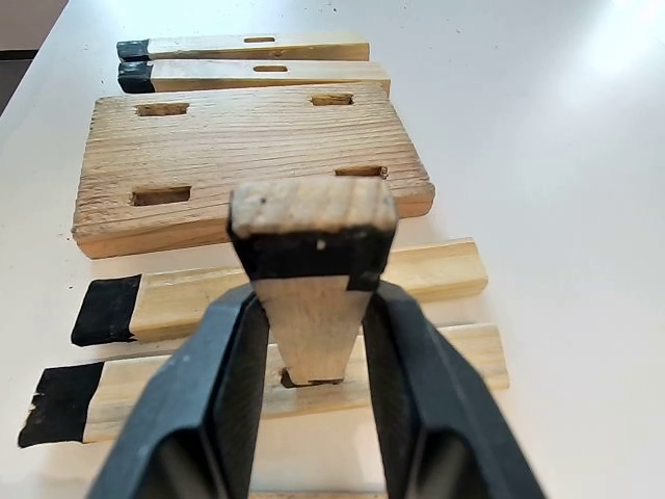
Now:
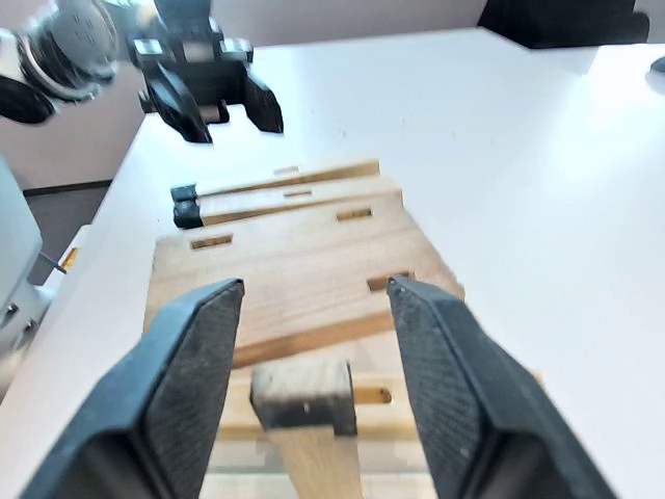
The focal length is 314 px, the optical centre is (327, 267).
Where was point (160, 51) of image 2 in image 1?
out of view
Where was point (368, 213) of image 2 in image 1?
[348, 100]
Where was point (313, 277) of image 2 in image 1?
[277, 160]
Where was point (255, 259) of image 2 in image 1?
[212, 133]
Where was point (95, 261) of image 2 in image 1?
[26, 122]
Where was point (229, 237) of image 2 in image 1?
[184, 107]
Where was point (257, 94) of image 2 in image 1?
out of view
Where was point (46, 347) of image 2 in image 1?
out of view
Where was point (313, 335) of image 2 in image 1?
hidden
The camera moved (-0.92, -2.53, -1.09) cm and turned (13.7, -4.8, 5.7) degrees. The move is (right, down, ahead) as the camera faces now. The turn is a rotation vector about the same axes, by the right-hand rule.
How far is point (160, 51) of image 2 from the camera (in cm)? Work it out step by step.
Same point in image 1: out of view, so can't triangulate
Depth by eye ≈ 22.5 cm
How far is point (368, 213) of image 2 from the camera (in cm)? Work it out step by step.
Same point in image 1: (348, 100)
Lens distortion: small
Corrected for the turn = (348, 100) rotated by (-13.7, 4.8, -5.7) degrees = (360, 184)
Shift in y = 184 - 213 = -29 px
Pixels from centre = 184 - 267 = -83 px
Depth = (focal length × move down - pixels from centre × move ahead) / shift = (314 × (-2.53) - (-83) × (-1.09)) / (-29) = (-794.42 - 90.47) / (-29) = -884.89 / (-29) = 30.5 cm
